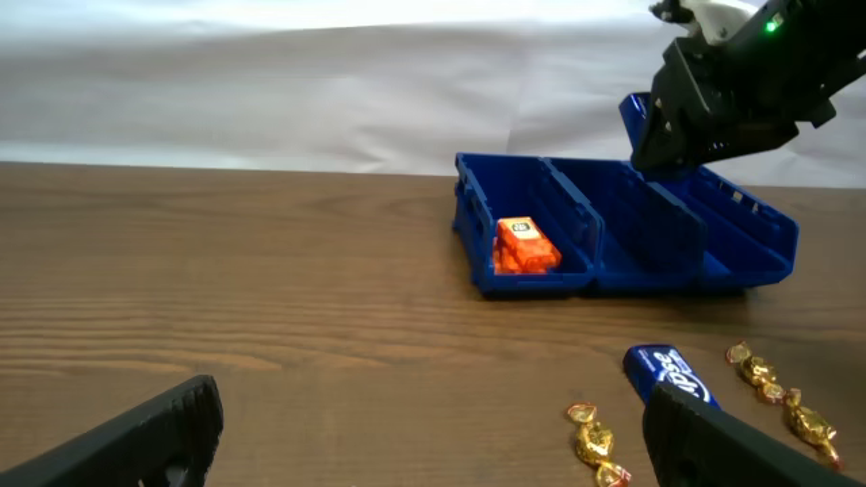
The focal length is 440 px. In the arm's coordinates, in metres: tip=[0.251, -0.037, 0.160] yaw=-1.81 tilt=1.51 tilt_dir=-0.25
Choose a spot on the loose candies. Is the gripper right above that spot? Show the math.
Loose candies: pixel (594, 444)
Where the gripper would land: below the picture
Gap right in the picture ≈ 0.116 m
Gap up in the picture ≈ 0.113 m
Picture right, in the arm's axes = (cos(yaw), sin(yaw)) = (cos(-1.81), sin(-1.81)) = (-0.237, -0.972)
Picture up, in the arm's axes = (-sin(yaw), cos(yaw)) = (0.972, -0.237)
Move = gap right · picture right + gap up · picture up = 0.116 · (-0.237, -0.972) + 0.113 · (0.972, -0.237) = (0.082, -0.140) m
New position = tip + move = (0.251, -0.037) + (0.082, -0.140) = (0.333, -0.177) m
Length of the move = √(0.082² + (-0.140)²) = 0.162 m
Lined up (within 0.02 m)? 0.162 ≥ 0.02, so no
